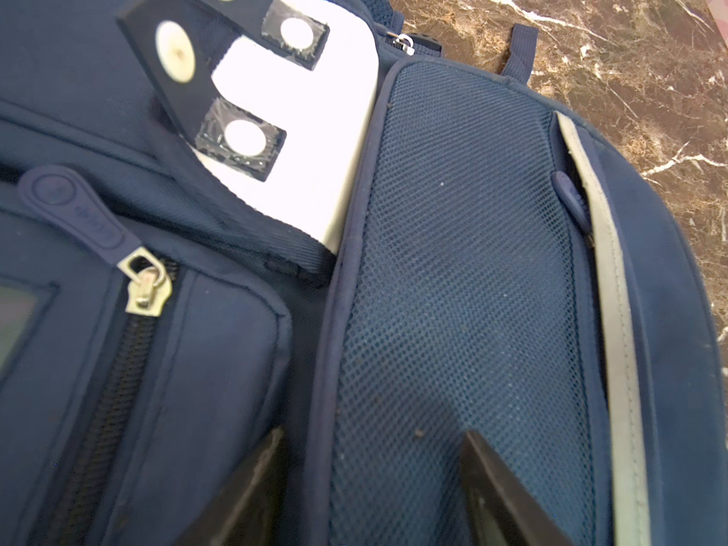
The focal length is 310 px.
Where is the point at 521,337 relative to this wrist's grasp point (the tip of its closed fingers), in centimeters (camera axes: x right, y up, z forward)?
(5.0, 3.0, 0.5)

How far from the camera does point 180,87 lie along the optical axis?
0.09 meters

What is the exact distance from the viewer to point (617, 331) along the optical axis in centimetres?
11.7

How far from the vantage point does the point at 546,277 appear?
0.375ft

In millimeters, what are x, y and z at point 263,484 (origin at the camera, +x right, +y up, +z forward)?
(-24, -47, 73)

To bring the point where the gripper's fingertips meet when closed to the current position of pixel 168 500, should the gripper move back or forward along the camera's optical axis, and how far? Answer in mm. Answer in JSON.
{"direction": "back", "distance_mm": 20}

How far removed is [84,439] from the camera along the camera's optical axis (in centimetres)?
7.4

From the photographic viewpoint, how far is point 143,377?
0.265 ft

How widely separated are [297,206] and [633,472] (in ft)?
0.43

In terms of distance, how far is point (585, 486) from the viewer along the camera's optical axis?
9.0cm

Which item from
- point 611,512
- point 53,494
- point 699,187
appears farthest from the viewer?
point 699,187

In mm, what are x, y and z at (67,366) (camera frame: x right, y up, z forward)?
(-72, -21, 77)

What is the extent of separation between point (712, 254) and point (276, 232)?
0.40 m

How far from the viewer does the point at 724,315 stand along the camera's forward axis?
261 mm

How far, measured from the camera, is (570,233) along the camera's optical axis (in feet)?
0.44

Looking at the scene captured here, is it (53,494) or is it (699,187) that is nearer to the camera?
(53,494)

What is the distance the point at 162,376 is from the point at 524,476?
0.10 m

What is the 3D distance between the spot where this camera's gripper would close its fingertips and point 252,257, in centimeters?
6.7

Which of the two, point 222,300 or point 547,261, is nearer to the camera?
point 222,300

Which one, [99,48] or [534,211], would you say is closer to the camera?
[99,48]

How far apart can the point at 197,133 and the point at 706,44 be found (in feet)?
1.84

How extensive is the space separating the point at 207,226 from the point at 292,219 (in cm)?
2.4

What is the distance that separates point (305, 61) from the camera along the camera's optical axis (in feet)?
0.38

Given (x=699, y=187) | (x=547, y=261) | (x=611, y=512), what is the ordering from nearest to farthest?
(x=611, y=512) < (x=547, y=261) < (x=699, y=187)

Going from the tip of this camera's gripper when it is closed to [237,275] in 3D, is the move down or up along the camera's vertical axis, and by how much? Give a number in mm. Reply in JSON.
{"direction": "up", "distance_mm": 49}

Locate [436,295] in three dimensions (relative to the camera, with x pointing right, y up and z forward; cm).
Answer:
(2.3, -0.7, 9.5)

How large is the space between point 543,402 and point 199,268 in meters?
0.11
